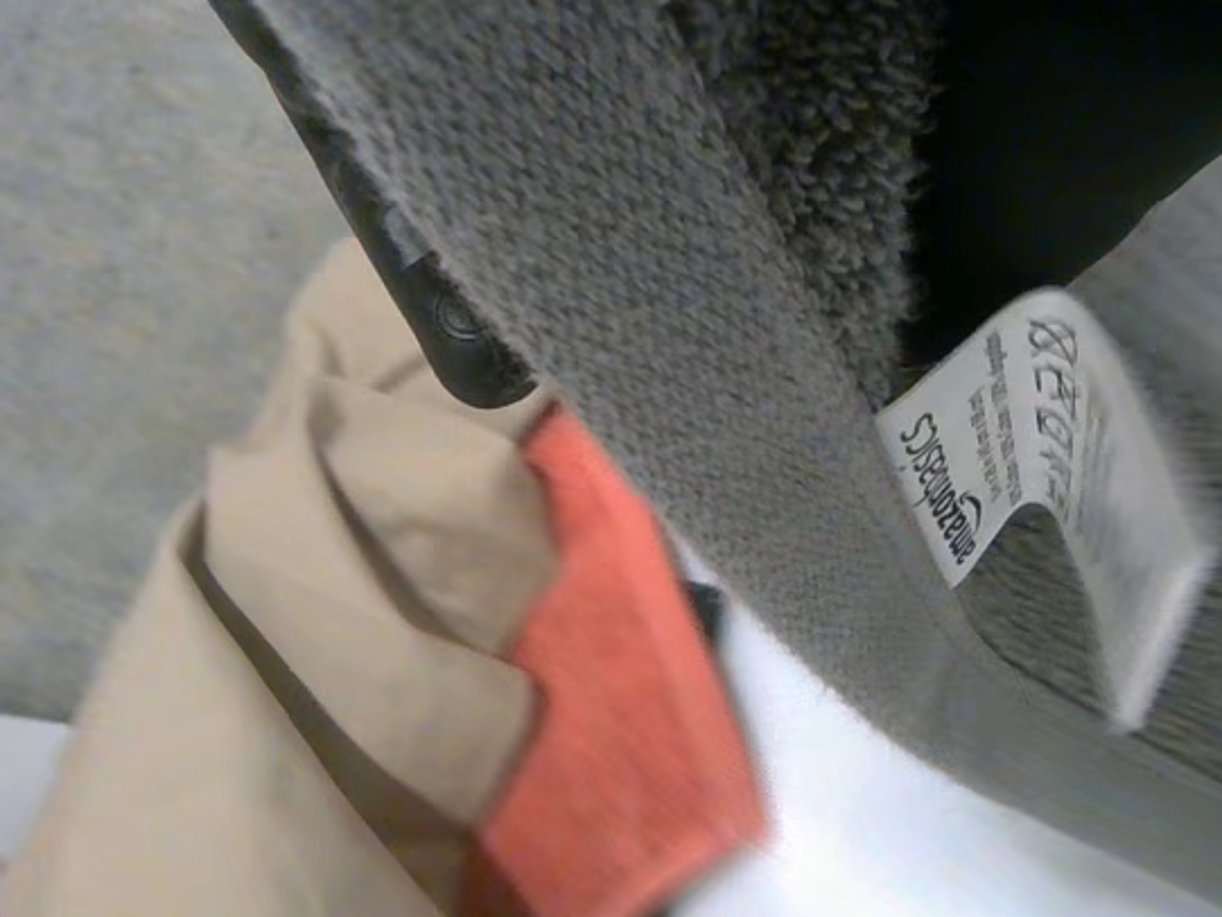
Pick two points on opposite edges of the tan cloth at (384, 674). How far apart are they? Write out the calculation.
Actual span ≈ 12.3 cm
Endpoints: (153, 571), (521, 735)
Span in the image = sqrt((521 - 153)^2 + (735 - 571)^2) = 403 px
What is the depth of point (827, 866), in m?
0.230
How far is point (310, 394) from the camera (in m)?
0.336
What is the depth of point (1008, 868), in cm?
20.4
